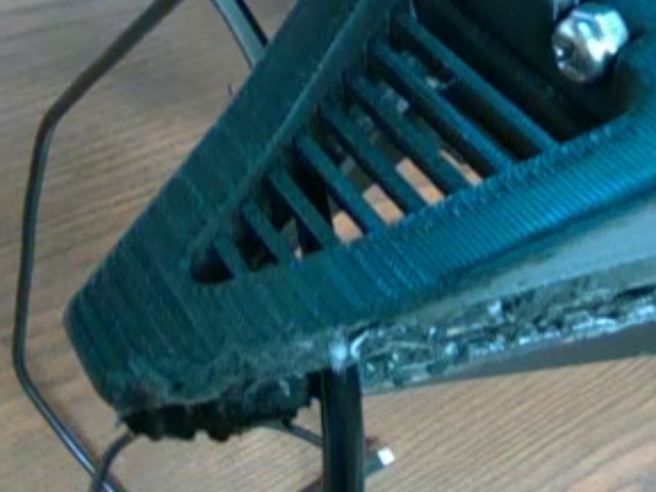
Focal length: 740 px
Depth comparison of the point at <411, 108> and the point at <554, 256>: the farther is the point at <411, 108>.
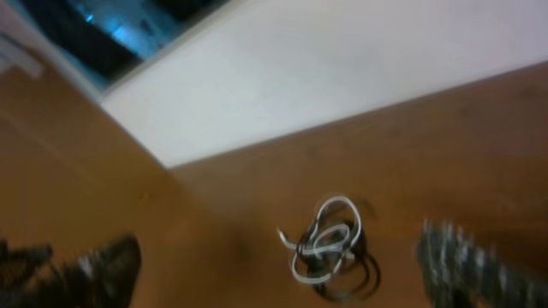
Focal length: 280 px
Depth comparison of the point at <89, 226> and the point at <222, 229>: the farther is the point at <89, 226>.
